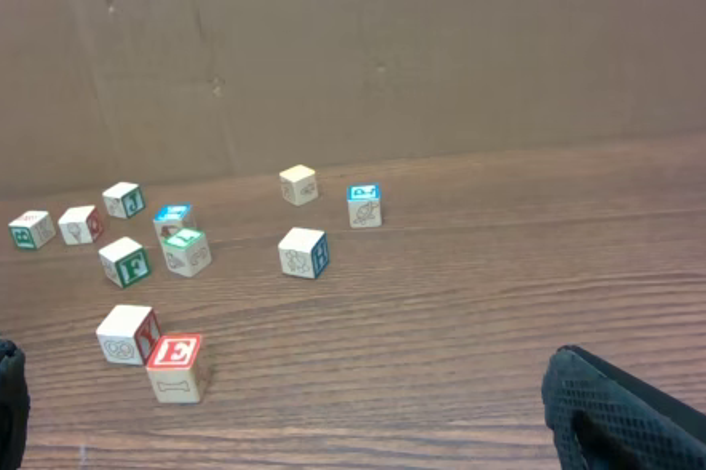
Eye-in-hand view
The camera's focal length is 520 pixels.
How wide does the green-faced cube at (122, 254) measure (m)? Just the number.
0.037

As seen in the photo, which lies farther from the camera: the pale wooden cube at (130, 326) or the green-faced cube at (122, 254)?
green-faced cube

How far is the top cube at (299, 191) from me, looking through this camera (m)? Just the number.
0.547

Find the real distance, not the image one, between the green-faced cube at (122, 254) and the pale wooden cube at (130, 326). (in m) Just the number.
0.105

